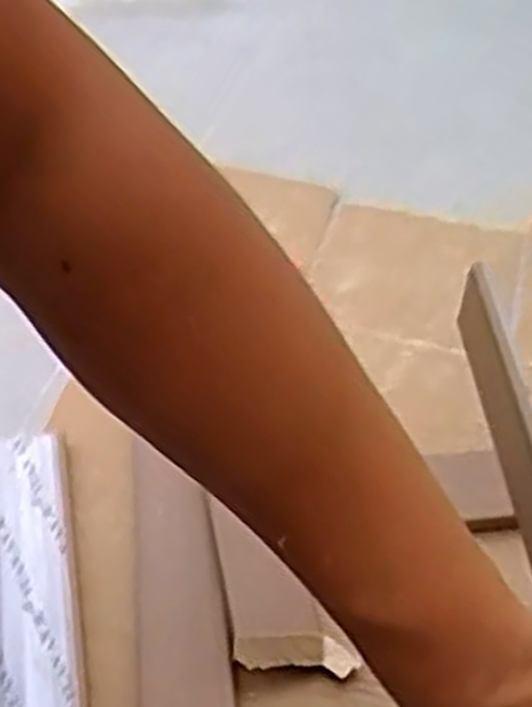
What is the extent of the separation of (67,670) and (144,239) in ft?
0.95

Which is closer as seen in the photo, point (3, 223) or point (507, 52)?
point (3, 223)

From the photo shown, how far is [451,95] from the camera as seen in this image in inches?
49.98

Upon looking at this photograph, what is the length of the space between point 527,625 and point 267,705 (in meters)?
0.21

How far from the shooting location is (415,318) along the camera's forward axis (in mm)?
701

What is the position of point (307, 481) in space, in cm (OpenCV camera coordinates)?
(1.4, 4.3, 33.0)

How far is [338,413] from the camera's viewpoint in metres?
0.33

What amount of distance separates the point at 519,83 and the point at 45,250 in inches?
39.74

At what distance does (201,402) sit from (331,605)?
0.284 ft

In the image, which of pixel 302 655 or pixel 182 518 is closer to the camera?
pixel 302 655

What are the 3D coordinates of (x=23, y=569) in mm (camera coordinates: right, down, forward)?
(-137, 122, 551)

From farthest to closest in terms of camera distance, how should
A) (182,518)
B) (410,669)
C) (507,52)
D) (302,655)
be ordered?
(507,52) → (182,518) → (302,655) → (410,669)

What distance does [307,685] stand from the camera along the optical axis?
0.53m

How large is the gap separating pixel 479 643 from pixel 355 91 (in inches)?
45.11

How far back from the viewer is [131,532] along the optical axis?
592mm

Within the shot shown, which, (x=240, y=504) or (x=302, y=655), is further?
(x=302, y=655)

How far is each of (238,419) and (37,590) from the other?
0.867 feet

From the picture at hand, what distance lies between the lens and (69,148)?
311mm

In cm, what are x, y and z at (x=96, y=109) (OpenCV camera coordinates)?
(-5.3, -7.6, 31.1)

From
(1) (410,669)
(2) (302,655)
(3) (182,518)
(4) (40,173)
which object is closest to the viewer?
(4) (40,173)

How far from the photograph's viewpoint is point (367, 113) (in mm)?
1410

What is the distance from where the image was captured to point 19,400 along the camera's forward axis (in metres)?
0.64

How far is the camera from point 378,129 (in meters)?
1.43
